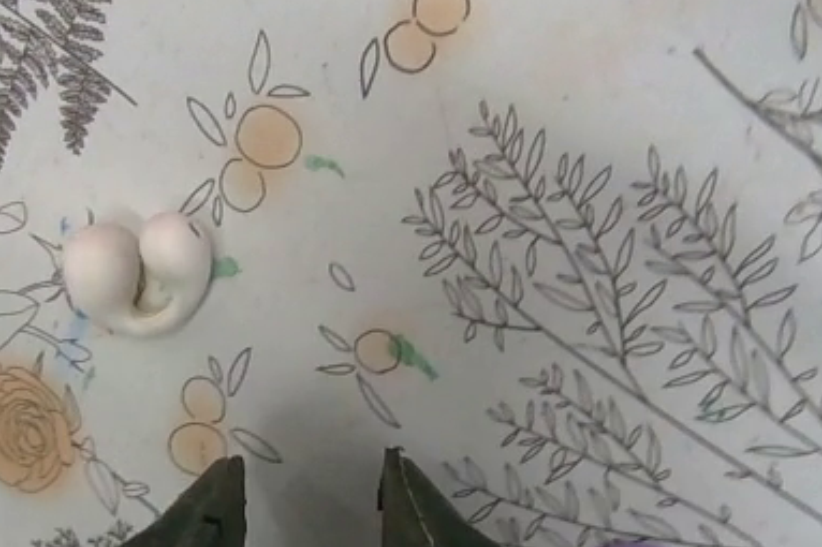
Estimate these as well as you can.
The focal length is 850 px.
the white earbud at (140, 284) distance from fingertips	5.2 cm
